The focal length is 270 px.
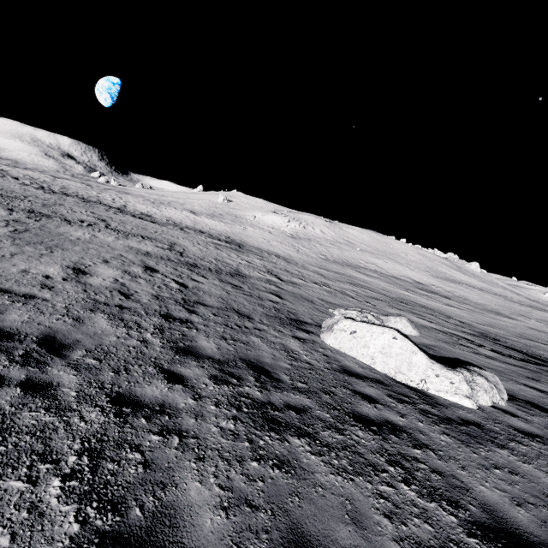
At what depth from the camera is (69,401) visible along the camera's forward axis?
12.6 ft

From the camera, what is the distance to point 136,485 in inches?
113

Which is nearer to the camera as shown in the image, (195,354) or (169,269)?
(195,354)

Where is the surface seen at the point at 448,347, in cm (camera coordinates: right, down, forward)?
(832, 350, 1309)

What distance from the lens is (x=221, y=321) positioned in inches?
347

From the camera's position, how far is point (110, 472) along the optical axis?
9.64 ft

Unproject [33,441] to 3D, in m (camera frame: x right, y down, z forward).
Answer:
(-2.71, 1.89, 3.10)

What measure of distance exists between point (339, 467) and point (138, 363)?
155 inches

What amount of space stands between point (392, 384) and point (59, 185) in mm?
55789

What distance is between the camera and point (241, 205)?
75750 millimetres

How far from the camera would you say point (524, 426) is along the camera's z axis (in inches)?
252

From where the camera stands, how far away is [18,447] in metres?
2.98

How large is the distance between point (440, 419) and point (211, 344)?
17.8ft

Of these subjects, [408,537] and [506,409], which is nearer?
[408,537]

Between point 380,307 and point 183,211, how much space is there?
43012 mm

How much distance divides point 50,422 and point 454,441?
6490 mm

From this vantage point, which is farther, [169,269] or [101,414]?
[169,269]

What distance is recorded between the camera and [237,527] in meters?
2.67

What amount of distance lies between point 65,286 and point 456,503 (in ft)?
34.2

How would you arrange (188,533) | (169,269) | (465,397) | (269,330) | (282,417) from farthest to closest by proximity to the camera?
(169,269) → (269,330) → (465,397) → (282,417) → (188,533)

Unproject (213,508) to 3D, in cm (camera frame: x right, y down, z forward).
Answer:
(-62, 240, 280)

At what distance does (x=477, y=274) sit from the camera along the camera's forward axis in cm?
7662

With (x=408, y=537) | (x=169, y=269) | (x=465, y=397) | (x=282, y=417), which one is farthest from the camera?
(x=169, y=269)
